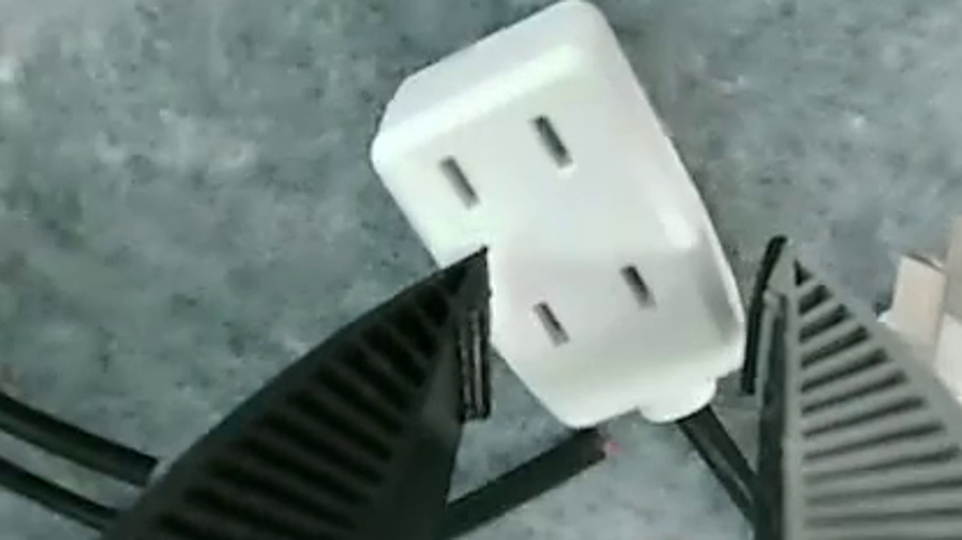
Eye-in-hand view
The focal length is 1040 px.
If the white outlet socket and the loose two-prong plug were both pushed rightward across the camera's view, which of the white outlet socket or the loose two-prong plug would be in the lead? the loose two-prong plug
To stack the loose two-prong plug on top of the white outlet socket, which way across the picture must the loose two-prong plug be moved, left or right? left
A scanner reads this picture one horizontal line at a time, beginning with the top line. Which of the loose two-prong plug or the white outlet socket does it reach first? the white outlet socket
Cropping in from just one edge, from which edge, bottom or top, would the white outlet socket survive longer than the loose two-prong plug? bottom
